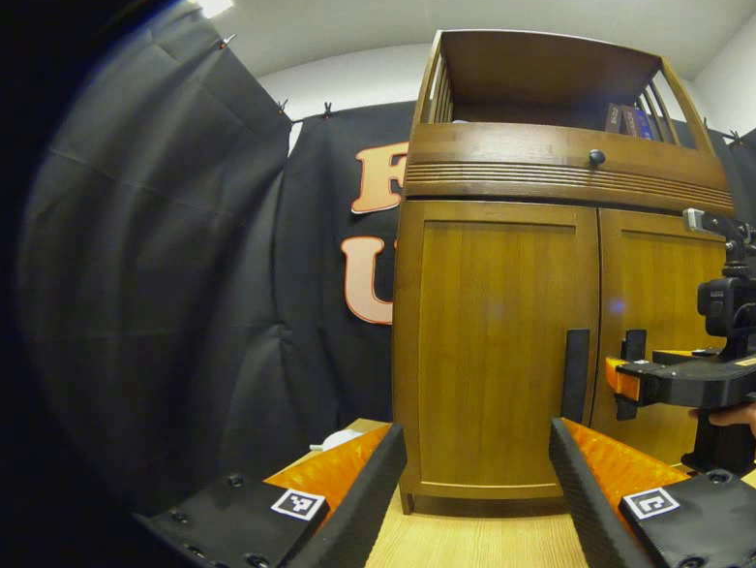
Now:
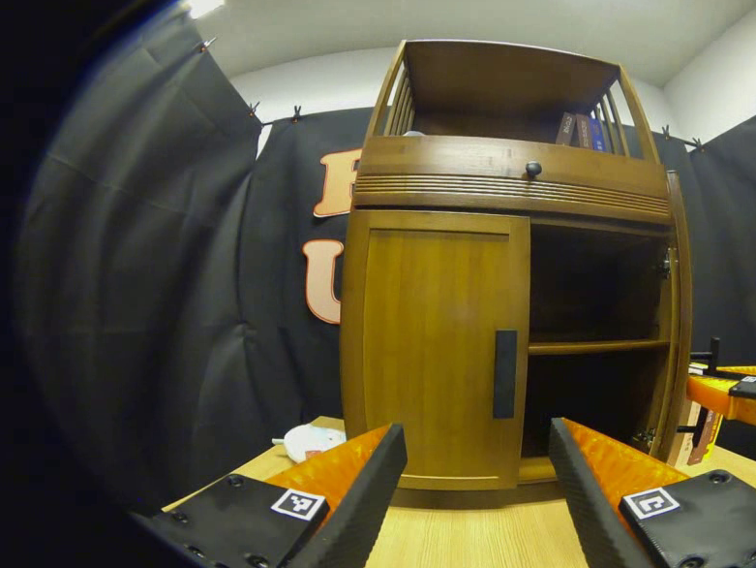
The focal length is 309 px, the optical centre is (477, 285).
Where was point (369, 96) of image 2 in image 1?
[402, 91]
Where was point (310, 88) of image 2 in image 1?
[337, 86]
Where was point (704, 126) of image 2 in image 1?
[738, 119]
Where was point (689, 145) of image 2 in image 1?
[727, 138]
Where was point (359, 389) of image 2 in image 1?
[413, 393]
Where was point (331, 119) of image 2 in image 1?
[363, 116]
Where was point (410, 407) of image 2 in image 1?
[469, 412]
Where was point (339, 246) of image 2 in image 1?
[380, 243]
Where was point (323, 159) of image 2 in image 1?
[359, 155]
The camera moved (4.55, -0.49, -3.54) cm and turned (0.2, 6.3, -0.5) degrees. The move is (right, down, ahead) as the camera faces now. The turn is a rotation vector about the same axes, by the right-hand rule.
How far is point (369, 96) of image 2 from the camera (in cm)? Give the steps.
Match in image 1: (402, 91)
Lens distortion: too large to triangulate
Estimated depth: about 107.2 cm
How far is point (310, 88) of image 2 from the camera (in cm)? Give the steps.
Match in image 1: (337, 86)
Lens distortion: too large to triangulate
Estimated depth: about 106.3 cm
